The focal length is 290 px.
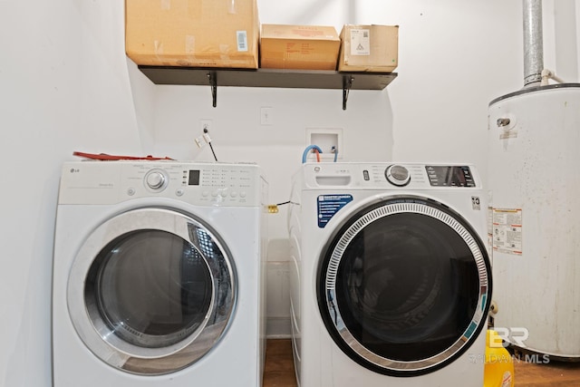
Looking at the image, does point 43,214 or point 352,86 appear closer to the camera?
point 43,214

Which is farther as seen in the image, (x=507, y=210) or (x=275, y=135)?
(x=275, y=135)

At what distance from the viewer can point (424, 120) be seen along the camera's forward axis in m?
1.92

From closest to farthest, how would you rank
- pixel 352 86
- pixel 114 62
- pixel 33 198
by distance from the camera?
pixel 33 198 → pixel 114 62 → pixel 352 86

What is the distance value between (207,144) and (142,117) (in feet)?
1.25

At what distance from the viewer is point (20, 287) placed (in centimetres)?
85

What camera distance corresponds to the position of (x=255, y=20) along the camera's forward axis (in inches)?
57.8

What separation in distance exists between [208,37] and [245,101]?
1.52 ft

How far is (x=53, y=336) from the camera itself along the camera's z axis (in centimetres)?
91

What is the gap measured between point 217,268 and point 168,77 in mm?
1250

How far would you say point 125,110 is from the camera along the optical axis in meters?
1.44

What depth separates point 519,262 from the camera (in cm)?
145

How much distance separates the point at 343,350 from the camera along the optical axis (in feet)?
3.27

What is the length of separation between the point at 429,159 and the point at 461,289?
1112 mm

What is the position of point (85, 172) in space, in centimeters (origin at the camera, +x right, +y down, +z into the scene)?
(-67, -7, 96)

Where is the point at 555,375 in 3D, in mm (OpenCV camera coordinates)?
(1224, 838, 1350)

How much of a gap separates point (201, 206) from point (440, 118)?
1.70 meters

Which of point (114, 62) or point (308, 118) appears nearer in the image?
point (114, 62)

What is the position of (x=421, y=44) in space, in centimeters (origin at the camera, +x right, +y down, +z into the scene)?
(87, -98, 192)

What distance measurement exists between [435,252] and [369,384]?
508mm

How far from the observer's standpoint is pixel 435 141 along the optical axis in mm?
1927

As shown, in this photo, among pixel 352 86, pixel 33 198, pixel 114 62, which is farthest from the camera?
pixel 352 86

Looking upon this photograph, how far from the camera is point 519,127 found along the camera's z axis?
145 centimetres
